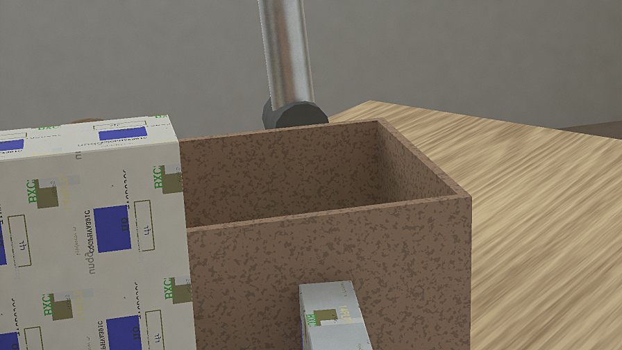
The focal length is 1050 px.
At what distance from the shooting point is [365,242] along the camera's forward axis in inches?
27.12

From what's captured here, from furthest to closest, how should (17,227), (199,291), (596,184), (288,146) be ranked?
(596,184), (288,146), (199,291), (17,227)

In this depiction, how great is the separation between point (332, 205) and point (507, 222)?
0.402 m

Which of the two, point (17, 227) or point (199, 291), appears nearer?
point (17, 227)

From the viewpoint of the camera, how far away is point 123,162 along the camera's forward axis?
1.767 ft

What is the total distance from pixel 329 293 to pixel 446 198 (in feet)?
0.334

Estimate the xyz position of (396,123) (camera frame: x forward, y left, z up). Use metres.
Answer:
(1.622, -0.132, 0.079)

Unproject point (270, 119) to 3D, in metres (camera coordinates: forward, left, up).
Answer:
(1.076, 0.042, 0.057)

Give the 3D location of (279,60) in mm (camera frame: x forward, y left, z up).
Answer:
(1045, 32, 115)

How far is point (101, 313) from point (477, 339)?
489 mm

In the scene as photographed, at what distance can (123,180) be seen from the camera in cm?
54.2

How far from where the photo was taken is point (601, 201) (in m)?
1.281

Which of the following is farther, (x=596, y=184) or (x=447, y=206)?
(x=596, y=184)

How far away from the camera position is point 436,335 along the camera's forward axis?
0.724 meters

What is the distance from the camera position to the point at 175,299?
570 mm

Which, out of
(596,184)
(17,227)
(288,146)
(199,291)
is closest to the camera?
(17,227)

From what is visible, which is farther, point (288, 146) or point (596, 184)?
point (596, 184)

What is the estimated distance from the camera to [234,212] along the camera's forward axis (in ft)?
2.849

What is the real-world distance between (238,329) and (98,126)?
18.4cm

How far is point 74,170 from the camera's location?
1.752 feet

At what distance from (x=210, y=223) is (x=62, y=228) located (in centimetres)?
32.8

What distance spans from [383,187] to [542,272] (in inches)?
11.77

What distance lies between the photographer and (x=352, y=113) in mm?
1686
